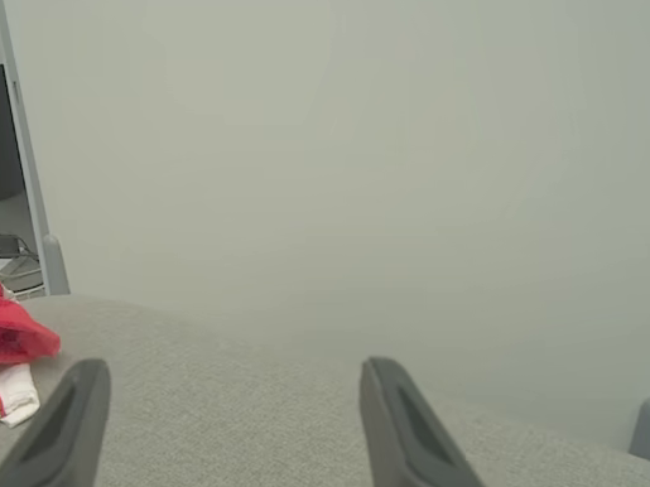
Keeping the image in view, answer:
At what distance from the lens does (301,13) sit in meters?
0.714

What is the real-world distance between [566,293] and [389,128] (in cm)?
24.6

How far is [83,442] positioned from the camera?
8.0 cm

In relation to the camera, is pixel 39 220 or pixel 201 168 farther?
pixel 39 220

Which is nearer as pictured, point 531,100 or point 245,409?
point 245,409

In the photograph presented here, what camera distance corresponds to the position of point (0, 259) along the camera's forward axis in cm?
156.9

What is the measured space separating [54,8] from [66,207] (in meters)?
0.319

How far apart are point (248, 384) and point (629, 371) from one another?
0.417 meters

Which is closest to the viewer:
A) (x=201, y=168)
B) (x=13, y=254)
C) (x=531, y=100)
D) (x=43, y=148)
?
(x=531, y=100)

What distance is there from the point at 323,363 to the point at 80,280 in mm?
772

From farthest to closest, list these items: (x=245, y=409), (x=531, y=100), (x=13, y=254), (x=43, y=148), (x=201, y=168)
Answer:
(x=13, y=254)
(x=43, y=148)
(x=201, y=168)
(x=531, y=100)
(x=245, y=409)

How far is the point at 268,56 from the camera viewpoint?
2.469 feet

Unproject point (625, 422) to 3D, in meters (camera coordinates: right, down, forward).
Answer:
(0.300, 0.182, 0.662)

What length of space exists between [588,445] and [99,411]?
350mm

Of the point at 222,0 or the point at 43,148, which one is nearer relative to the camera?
the point at 222,0

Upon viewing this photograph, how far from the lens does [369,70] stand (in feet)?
2.280

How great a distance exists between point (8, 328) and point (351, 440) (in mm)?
235

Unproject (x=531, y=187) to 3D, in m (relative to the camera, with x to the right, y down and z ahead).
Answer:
(0.193, -0.051, 0.644)

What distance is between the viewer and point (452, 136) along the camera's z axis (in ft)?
2.194

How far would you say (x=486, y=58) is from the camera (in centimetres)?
63.2

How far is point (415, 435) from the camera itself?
91 millimetres

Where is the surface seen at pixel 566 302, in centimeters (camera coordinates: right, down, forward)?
(23.5, 6.1, 65.8)

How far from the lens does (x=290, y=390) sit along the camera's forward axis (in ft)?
1.346
